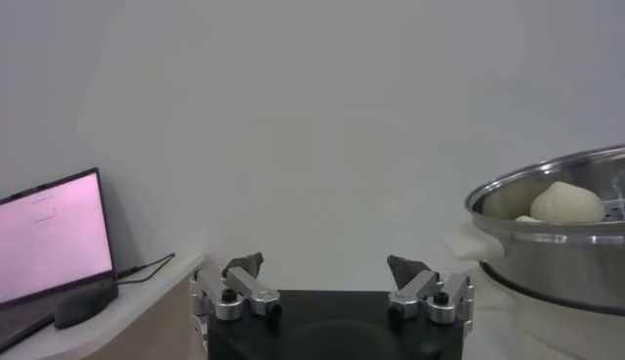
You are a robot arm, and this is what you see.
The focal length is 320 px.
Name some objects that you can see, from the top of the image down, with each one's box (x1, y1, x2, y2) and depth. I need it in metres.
- metal steamer pot: [465, 145, 625, 316]; 0.246 m
- laptop: [0, 168, 114, 352]; 0.683 m
- white steamed bun: [530, 182, 604, 223]; 0.408 m
- black computer mouse: [55, 285, 119, 329]; 0.466 m

